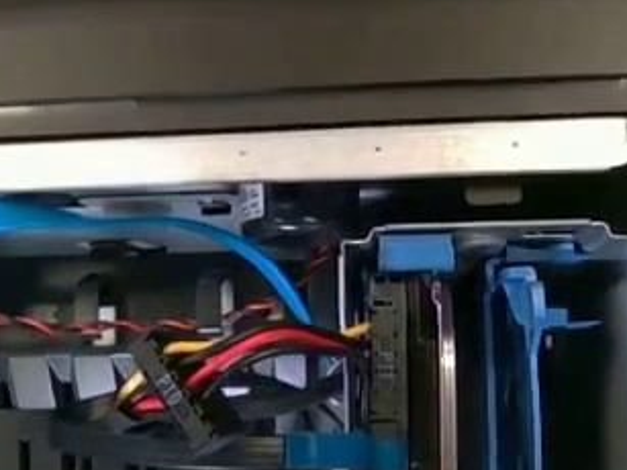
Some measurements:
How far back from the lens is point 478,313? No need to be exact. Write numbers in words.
Two hundred sixteen millimetres
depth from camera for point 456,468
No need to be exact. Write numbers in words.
One hundred eighty millimetres
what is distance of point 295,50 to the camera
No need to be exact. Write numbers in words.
One hundred seventy-four millimetres
